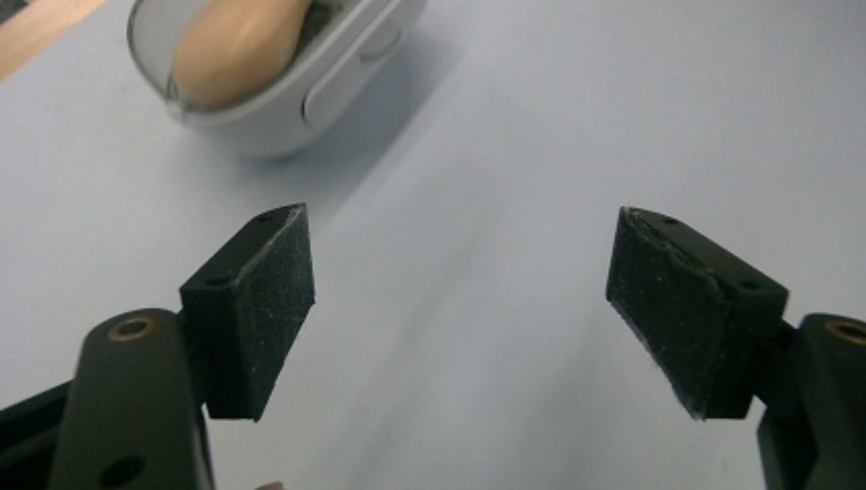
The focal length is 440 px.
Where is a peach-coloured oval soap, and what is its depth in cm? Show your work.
Position in the image: (235, 45)
Endpoints: (174, 55), (293, 55)
Span in the image = 293 - 174 = 119 px
Real span ≈ 4.4 cm
Distance from the camera = focal length * real span / span in the image = 440 * 4.4 / 119 = 16.3 cm
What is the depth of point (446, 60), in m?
0.228
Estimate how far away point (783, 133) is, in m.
0.211
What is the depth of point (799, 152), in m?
0.208
